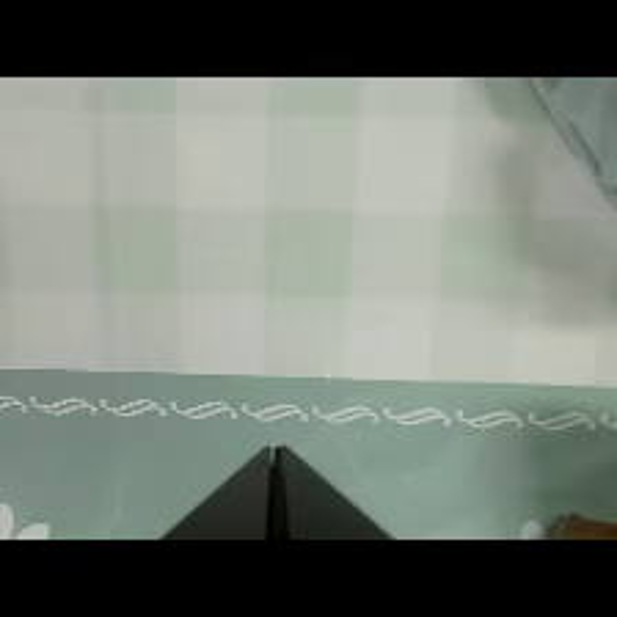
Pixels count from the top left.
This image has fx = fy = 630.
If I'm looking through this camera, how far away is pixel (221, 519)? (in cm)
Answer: About 13.9 cm.
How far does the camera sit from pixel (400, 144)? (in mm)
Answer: About 288 mm.
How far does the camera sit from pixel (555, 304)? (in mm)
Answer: About 311 mm.
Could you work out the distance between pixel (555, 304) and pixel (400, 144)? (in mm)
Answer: About 110 mm.
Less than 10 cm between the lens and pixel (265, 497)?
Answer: No.
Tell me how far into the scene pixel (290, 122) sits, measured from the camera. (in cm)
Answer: About 28.6 cm.
